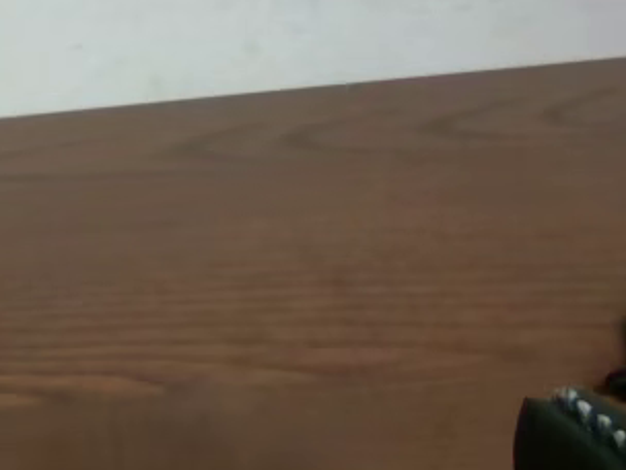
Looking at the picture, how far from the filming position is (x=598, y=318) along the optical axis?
1.188 feet

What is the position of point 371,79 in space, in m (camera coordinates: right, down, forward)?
(0.051, -0.142, 0.615)

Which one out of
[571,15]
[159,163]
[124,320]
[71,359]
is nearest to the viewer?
[71,359]

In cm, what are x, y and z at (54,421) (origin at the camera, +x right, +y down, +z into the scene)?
(-12.1, 8.7, 30.5)

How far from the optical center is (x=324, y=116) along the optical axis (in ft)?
1.841

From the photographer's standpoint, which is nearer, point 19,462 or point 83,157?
point 19,462

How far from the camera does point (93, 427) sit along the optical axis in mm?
303

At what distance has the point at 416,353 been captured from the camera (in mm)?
343

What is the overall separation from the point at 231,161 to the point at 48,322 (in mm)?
196

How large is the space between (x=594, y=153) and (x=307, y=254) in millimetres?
231

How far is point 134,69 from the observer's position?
57.4 cm

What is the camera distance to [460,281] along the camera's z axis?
0.387 m

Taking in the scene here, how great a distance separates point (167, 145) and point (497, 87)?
11.43 inches

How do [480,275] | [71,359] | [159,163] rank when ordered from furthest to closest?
[159,163]
[480,275]
[71,359]

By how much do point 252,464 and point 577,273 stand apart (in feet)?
0.701

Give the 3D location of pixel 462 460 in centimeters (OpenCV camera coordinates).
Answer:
(6.0, 9.3, 29.3)

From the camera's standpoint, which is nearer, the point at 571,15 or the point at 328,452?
the point at 328,452

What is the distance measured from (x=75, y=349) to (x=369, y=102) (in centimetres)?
34.2

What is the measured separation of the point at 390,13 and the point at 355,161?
165 mm

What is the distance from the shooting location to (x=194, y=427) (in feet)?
0.999

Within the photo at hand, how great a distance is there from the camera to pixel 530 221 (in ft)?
1.420

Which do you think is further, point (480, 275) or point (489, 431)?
point (480, 275)

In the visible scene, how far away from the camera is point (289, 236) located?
42.4 cm
